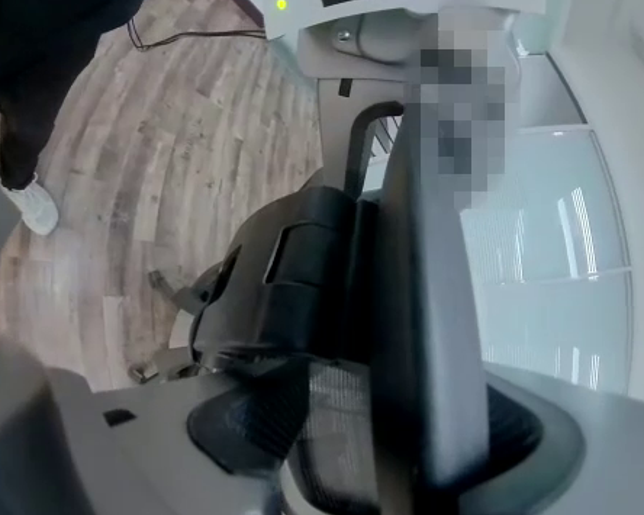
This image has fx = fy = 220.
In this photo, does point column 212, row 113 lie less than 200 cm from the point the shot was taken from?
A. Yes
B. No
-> A
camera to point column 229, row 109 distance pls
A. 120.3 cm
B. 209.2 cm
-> A
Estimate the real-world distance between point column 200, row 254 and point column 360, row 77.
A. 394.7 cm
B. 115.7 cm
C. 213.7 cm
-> B
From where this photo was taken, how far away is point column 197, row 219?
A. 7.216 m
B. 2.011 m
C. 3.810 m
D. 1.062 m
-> D
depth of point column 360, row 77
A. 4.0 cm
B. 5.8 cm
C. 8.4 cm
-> C
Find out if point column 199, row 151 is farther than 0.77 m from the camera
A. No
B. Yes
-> B
